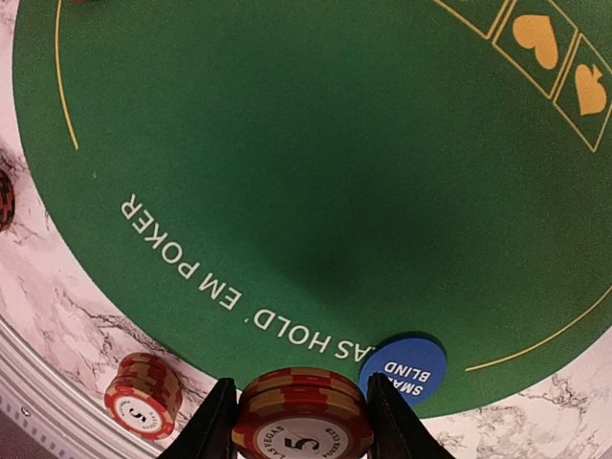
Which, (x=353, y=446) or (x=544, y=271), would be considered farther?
(x=544, y=271)

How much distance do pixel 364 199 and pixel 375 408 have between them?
0.085m

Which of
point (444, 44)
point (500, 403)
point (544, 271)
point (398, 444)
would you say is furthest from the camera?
point (500, 403)

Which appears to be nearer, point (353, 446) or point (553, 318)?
point (353, 446)

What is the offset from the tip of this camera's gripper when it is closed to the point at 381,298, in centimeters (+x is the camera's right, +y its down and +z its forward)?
(3.7, -1.8, 5.4)

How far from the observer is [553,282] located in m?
0.147

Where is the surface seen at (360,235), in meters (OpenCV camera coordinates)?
(0.027, 0.004, 0.141)

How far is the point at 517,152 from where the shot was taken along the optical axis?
13.1cm

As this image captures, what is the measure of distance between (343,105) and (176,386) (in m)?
0.162

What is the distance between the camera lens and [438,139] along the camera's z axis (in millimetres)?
131

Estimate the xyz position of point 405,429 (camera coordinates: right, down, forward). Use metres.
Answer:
(0.025, 0.046, 0.063)

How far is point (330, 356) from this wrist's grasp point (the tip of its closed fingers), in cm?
6.5

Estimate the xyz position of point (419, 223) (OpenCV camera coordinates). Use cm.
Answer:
(5.4, -0.2, 14.0)

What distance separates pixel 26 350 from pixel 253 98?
0.229 m

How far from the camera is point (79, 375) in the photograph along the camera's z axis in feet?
0.549

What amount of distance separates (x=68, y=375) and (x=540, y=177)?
0.304m

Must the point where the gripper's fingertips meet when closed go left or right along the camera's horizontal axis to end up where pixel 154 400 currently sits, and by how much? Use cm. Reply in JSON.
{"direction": "left", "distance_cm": 7.0}

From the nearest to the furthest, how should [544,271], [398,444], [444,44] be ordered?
1. [398,444]
2. [444,44]
3. [544,271]

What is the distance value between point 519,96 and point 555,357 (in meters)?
0.164

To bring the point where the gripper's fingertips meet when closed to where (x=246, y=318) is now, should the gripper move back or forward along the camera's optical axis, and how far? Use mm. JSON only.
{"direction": "forward", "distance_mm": 57}

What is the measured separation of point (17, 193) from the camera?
14.0cm

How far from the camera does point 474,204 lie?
137 mm

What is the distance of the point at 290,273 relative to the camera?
0.478 feet

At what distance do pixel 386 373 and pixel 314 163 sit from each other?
0.359ft

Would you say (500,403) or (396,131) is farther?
(500,403)

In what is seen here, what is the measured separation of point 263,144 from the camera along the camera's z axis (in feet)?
0.436

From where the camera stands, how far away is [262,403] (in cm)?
7.6
